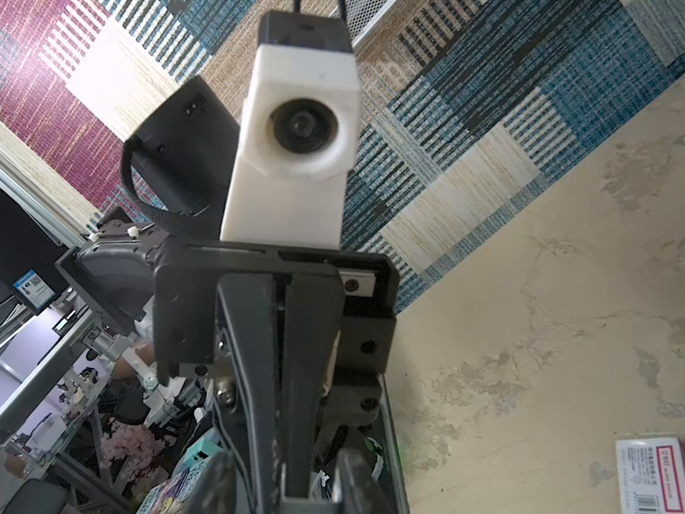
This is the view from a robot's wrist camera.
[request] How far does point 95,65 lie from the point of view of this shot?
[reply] 24.6 in
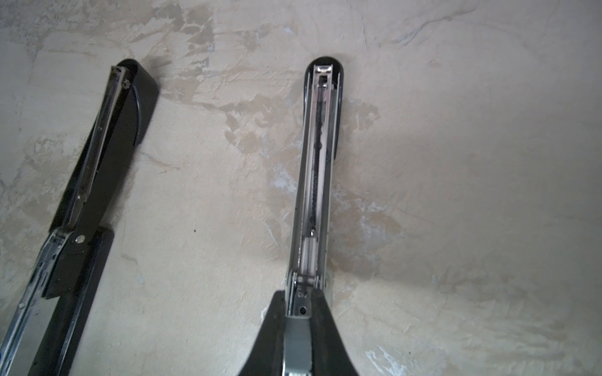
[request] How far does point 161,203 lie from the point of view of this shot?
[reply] 7.2 in
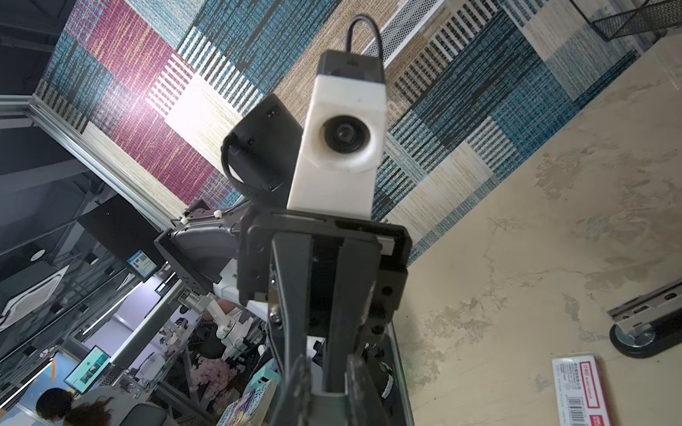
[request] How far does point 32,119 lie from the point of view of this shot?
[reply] 27.1 in
